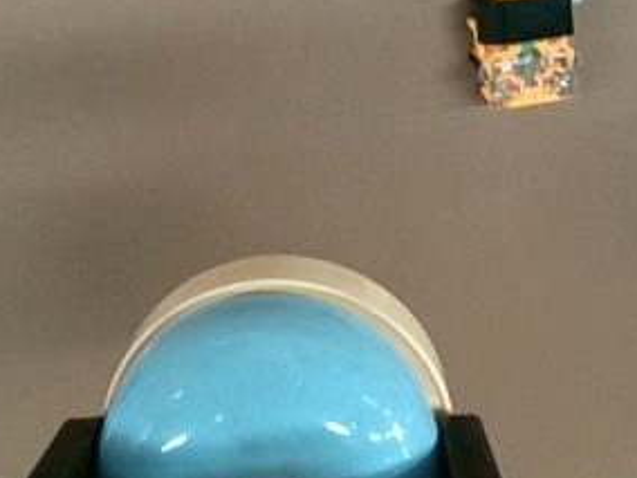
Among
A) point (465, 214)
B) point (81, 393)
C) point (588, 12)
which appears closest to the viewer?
point (588, 12)

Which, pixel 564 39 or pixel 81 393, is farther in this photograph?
pixel 81 393

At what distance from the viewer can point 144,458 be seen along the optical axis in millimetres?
136

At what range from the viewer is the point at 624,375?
37.7 centimetres

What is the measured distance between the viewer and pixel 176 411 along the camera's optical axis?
0.135m

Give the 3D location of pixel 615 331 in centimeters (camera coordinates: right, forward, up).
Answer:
(12.5, 37.0, -3.8)

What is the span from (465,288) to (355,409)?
0.234 meters

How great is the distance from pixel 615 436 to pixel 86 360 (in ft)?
0.756

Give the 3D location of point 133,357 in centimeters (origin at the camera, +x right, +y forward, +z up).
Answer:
(-3.2, 15.3, -2.0)

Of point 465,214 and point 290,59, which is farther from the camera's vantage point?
point 465,214

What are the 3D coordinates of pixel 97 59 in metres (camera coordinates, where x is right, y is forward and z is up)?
(-0.085, 0.329, 0.069)

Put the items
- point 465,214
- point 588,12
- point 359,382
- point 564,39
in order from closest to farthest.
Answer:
point 359,382, point 564,39, point 588,12, point 465,214

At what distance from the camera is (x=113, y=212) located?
35.1 centimetres

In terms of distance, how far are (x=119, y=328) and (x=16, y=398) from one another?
56 millimetres

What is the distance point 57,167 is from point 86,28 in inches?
2.25

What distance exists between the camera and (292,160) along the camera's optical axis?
0.343 metres

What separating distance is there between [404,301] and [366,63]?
0.101 m

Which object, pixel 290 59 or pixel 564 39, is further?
pixel 290 59

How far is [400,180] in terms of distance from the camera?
0.346m

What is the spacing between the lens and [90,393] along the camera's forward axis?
38.0 cm

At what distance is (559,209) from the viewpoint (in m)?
0.351

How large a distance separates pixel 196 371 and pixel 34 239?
0.239 metres

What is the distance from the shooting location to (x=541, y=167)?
1.131 ft
